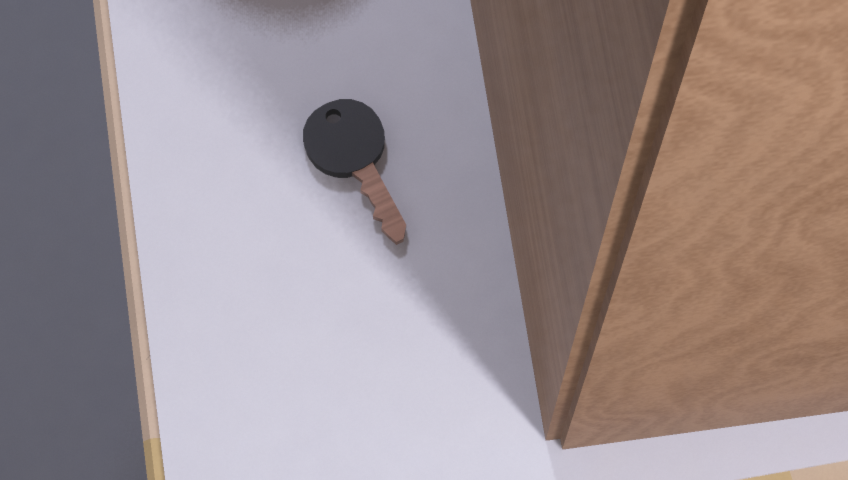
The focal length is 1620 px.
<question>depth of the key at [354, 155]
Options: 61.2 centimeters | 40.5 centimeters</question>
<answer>40.5 centimeters</answer>
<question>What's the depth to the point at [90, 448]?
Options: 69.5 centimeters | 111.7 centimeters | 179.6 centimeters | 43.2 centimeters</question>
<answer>111.7 centimeters</answer>
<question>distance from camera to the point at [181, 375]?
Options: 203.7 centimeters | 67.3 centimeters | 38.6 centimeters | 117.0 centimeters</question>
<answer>38.6 centimeters</answer>
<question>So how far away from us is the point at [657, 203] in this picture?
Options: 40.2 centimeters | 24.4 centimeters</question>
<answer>24.4 centimeters</answer>
